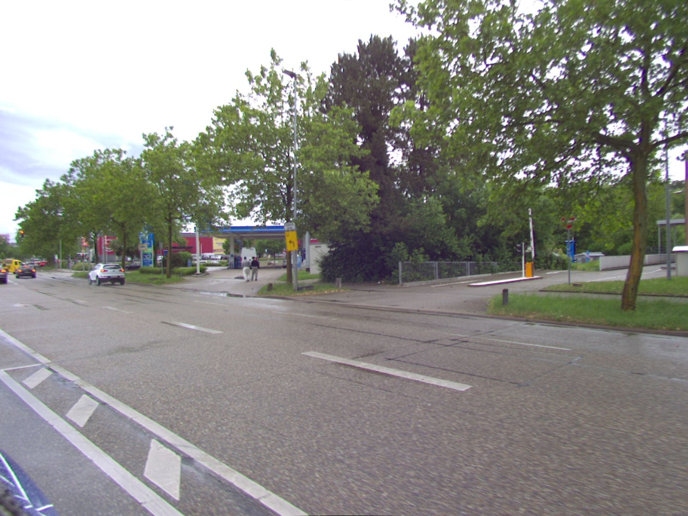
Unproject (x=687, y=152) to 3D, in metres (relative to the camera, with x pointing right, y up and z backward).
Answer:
(10.21, 3.02, -12.57)

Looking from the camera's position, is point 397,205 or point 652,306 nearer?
point 652,306

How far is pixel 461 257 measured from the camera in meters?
26.2

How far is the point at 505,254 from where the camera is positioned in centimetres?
2890

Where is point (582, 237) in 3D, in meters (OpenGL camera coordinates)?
(29.08, 2.43, -51.85)

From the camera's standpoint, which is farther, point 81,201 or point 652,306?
point 81,201

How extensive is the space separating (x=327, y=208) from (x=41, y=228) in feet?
135

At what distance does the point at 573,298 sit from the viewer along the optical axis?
13.4 metres

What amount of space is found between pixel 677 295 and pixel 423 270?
12172 mm

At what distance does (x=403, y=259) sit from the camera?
76.1 ft

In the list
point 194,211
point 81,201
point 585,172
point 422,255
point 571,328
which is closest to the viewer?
point 571,328

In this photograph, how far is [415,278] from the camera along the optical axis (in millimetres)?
23827

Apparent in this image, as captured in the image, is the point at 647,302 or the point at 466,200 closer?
the point at 647,302

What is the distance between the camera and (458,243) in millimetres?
25927

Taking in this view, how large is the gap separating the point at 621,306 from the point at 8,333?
15403 mm

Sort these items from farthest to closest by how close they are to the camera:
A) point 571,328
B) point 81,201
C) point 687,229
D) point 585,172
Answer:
point 687,229, point 81,201, point 585,172, point 571,328

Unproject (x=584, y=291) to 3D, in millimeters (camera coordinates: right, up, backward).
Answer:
(8903, -1210, -15769)

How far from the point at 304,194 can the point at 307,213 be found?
67.4 inches

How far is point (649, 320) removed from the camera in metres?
9.83

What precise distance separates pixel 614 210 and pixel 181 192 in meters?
26.4

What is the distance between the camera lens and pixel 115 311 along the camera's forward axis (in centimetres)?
1470

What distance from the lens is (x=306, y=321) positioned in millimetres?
11516

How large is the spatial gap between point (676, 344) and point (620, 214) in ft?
27.2
